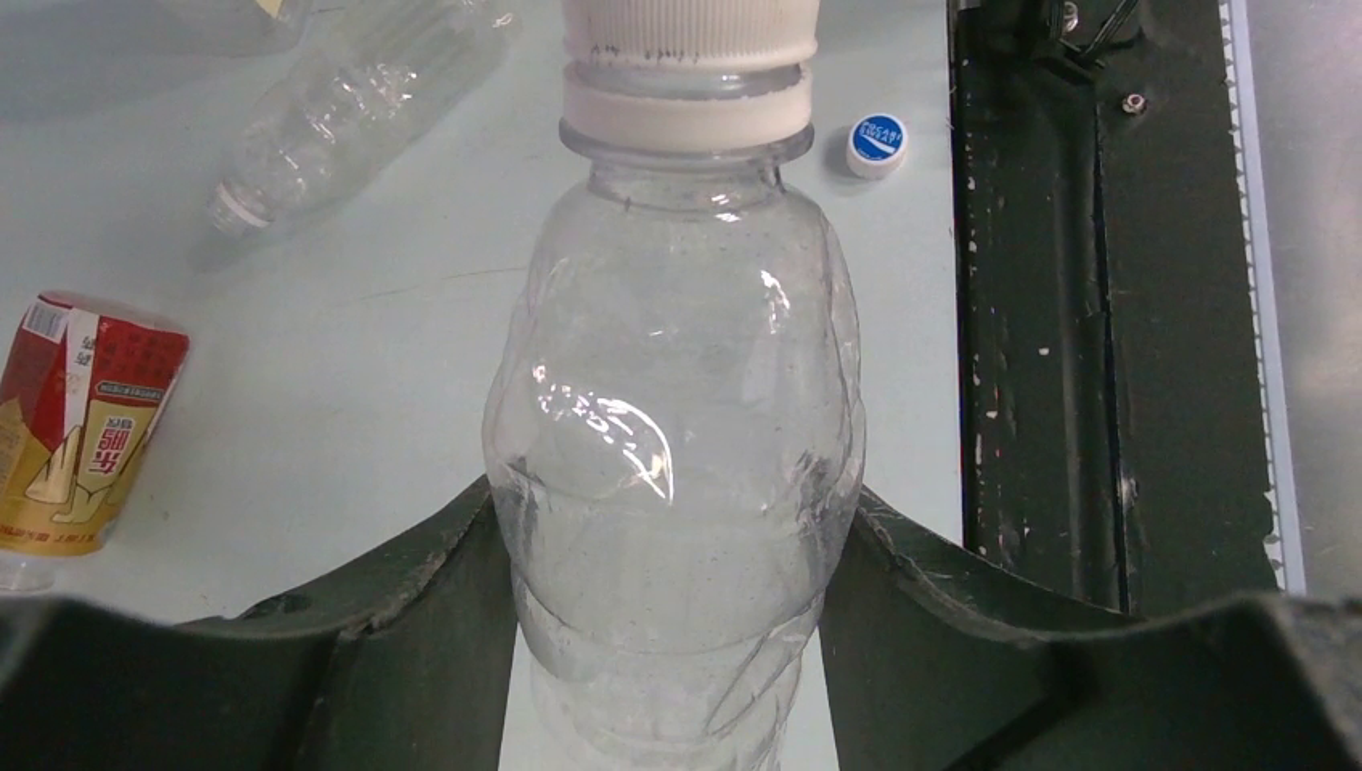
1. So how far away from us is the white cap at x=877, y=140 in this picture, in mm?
~345mm
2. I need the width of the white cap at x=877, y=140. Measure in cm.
~2.9cm
